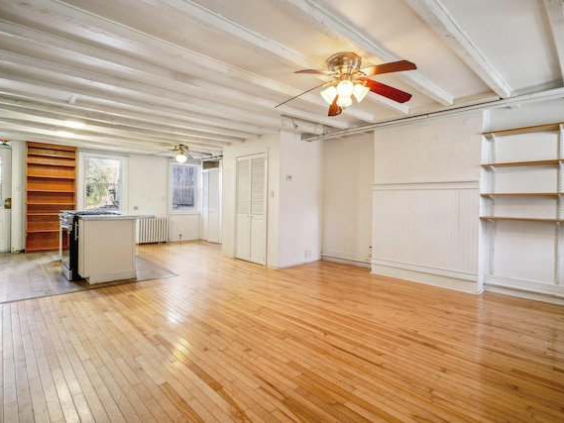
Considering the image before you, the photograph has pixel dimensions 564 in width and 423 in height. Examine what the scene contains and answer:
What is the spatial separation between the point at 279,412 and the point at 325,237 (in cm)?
473

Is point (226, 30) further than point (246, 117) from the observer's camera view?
No

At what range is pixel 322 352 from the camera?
251 centimetres

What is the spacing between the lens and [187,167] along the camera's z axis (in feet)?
31.1

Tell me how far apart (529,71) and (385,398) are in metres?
3.64

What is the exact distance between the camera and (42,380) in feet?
6.94

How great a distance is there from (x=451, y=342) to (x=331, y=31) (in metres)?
2.88

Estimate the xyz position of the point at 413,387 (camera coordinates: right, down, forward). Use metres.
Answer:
(0.91, 1.22, 2.03)

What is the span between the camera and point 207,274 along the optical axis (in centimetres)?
509

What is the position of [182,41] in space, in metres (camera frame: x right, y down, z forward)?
(-0.87, -1.49, 2.61)

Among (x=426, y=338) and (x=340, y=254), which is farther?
(x=340, y=254)

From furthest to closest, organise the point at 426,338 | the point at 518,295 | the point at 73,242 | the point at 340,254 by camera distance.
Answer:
the point at 340,254 > the point at 73,242 > the point at 518,295 > the point at 426,338

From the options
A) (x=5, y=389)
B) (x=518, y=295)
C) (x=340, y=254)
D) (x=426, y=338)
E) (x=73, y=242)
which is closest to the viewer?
(x=5, y=389)

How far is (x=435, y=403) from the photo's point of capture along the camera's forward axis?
6.12 feet

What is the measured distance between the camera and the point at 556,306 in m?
3.57

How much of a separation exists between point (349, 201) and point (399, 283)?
194 centimetres

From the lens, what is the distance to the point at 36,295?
155 inches

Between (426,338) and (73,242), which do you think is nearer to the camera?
(426,338)

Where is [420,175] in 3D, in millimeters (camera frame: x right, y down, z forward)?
(2190, -562, 4608)

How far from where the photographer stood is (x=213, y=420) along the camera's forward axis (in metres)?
1.73

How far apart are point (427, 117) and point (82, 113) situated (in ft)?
17.1

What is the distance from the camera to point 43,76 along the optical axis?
10.8 ft

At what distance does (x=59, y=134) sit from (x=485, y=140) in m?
7.45
